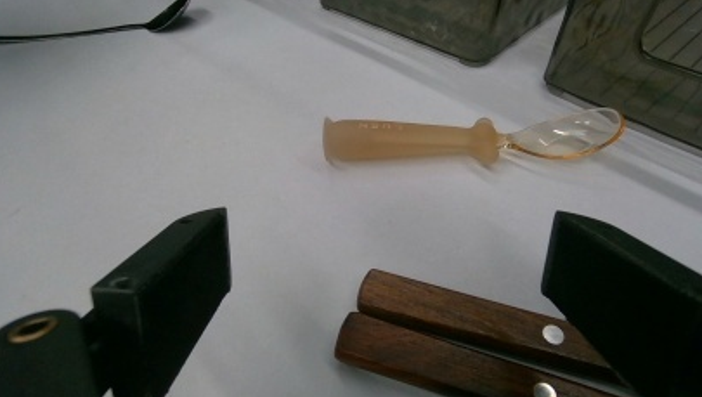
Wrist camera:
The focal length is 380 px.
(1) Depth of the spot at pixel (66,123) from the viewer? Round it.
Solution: Around 23 cm
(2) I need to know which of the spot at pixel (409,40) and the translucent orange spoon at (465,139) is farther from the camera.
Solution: The spot at pixel (409,40)
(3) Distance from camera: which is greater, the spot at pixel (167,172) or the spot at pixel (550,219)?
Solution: The spot at pixel (167,172)
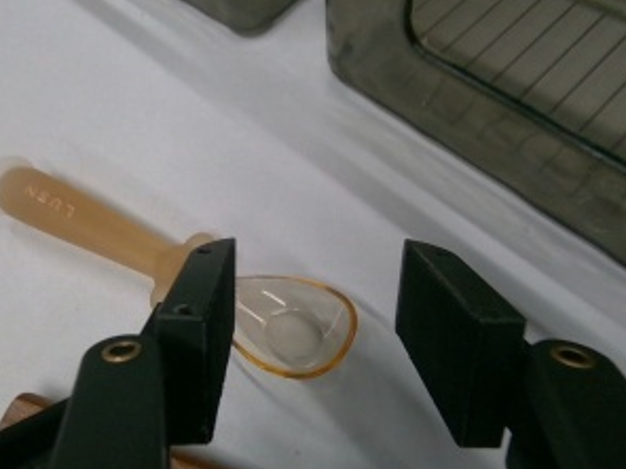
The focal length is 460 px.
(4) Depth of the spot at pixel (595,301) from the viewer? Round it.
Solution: Around 12 cm
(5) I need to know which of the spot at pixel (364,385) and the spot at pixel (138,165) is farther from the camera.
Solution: The spot at pixel (138,165)
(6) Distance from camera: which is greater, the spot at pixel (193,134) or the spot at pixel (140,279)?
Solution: The spot at pixel (193,134)
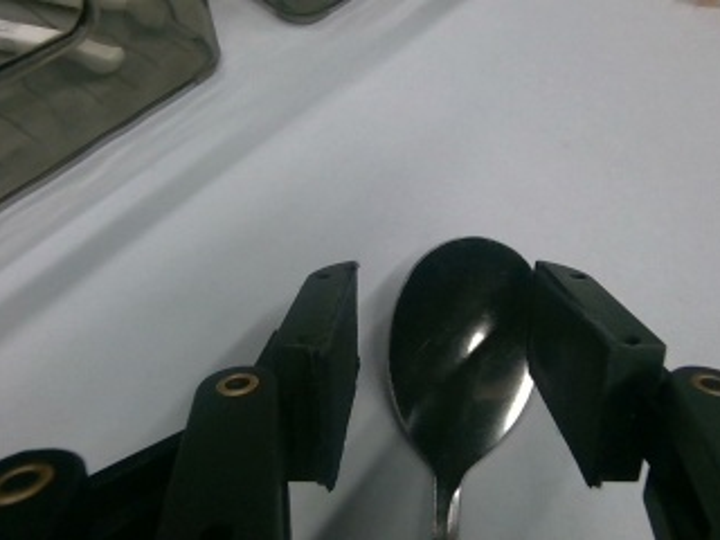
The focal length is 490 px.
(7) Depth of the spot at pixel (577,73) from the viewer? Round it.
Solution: Around 17 cm
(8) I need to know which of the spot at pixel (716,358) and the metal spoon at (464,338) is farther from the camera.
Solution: The spot at pixel (716,358)
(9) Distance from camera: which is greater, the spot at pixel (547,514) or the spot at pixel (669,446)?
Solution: The spot at pixel (547,514)
